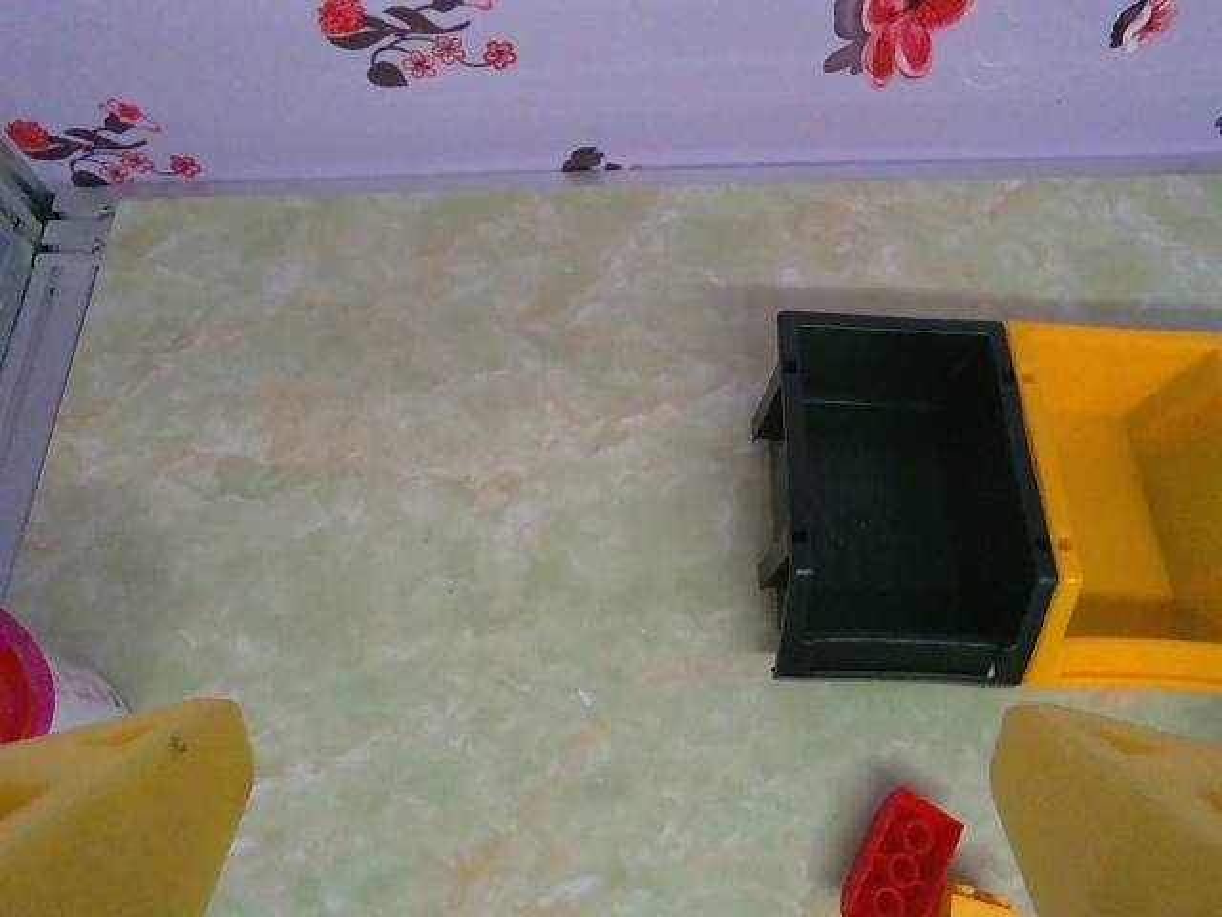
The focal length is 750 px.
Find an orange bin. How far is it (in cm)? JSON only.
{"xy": [1121, 405], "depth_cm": 44.6}
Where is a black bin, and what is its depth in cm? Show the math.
Location: (909, 568)
Edge pixels: (904, 319), (904, 677)
Size in the image = 677 - 319 = 358 px
True size ≈ 18.1 cm
Depth = focal length · true size / size in the image = 750 · 18.1 / 358 = 37.9 cm
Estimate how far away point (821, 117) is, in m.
0.53
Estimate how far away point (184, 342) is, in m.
0.47
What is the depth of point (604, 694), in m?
0.39
